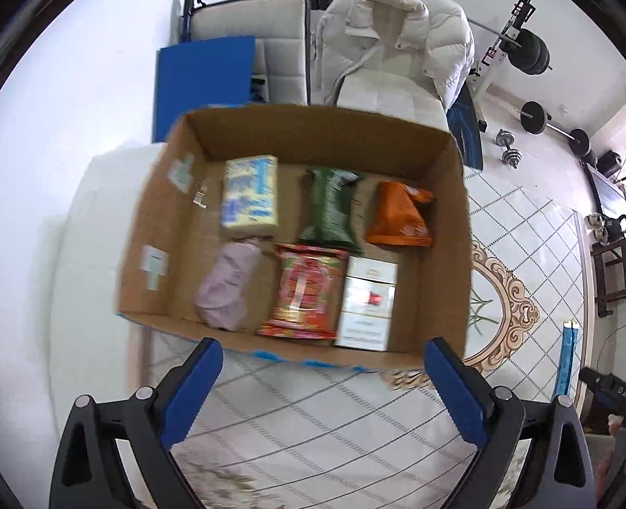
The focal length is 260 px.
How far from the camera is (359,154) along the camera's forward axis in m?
0.306

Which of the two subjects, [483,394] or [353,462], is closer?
[483,394]

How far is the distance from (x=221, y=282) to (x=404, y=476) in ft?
1.164

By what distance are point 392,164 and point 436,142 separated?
7.0cm

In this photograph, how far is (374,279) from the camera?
0.283 meters

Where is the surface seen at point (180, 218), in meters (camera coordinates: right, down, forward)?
(-0.175, -0.049, 0.301)

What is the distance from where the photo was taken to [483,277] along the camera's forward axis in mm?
305

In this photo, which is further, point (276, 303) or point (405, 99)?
point (405, 99)

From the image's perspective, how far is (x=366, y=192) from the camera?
0.329 m

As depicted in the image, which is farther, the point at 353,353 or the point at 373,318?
the point at 373,318

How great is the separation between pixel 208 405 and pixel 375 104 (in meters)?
0.948

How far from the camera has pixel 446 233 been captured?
247mm

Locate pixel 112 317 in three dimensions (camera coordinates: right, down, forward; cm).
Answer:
(-31.7, 9.4, 29.7)

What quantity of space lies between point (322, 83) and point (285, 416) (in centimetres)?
113.9

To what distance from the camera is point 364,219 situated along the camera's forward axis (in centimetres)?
31.9

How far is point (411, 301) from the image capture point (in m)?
0.290

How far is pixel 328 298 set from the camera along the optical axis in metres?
0.271

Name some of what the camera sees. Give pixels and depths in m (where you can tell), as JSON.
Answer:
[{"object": "blue folder", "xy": [204, 82], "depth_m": 0.546}, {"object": "white puffer jacket", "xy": [445, 36]}, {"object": "barbell rack", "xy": [527, 55]}, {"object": "open cardboard box", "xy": [440, 216], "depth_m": 0.263}, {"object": "green bag", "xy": [333, 210], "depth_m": 0.277}, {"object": "round floor ornament", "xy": [506, 311], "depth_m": 0.290}]
